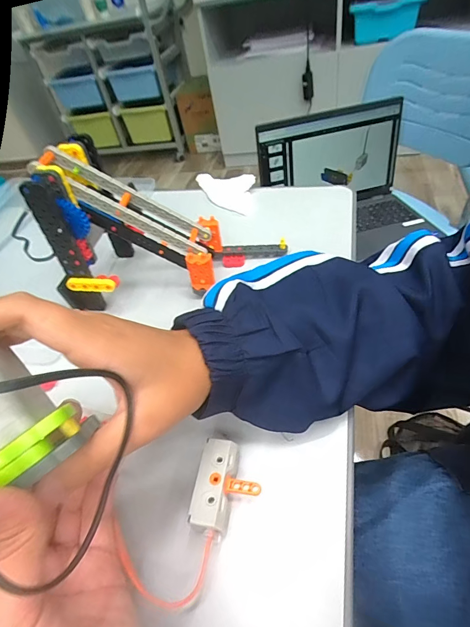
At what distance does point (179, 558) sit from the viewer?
229mm

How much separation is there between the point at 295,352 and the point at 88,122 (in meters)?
2.346

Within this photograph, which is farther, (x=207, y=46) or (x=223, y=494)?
(x=207, y=46)

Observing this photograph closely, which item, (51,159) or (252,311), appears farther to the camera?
(51,159)

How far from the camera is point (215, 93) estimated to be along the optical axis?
70.96 inches

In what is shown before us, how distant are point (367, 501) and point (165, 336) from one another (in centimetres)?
28.9

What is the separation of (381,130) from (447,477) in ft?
2.676

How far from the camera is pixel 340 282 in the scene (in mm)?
273

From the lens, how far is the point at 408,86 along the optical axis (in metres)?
0.840

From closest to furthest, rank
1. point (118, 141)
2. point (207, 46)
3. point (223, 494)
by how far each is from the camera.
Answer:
point (223, 494) < point (207, 46) < point (118, 141)

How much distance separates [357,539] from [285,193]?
0.417 meters

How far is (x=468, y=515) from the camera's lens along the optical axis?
313 mm

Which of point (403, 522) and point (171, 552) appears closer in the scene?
point (171, 552)

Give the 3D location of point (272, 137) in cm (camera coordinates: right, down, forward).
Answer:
(8.2, -38.8, 78.9)

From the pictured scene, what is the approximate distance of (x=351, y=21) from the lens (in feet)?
4.822

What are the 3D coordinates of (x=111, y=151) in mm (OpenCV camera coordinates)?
(-747, -977, 2165)

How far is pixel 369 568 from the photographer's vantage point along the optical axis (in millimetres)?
324

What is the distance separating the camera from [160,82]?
73.34 inches

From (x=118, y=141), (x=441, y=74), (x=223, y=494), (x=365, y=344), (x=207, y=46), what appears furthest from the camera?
(x=118, y=141)

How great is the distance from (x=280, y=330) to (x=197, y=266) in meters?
0.157

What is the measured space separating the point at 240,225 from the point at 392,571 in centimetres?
41.5

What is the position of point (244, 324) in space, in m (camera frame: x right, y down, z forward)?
(0.006, 0.007, 0.231)

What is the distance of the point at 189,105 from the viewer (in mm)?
1920
